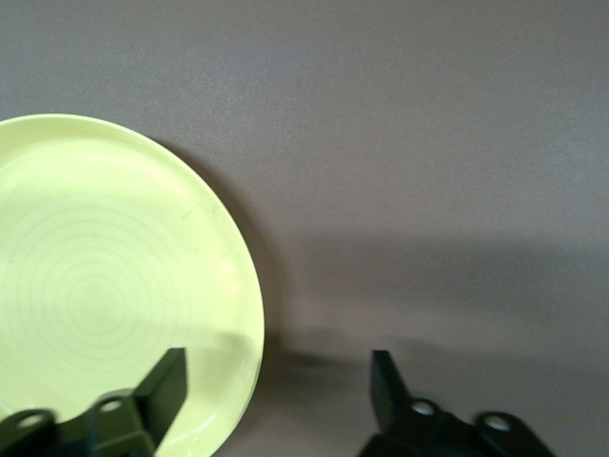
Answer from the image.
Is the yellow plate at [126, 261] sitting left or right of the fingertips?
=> left
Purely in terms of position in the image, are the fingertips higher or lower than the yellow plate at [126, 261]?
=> lower
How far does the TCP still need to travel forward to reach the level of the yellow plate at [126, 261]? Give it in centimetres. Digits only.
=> 2.2
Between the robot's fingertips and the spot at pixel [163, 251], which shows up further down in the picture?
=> the robot's fingertips
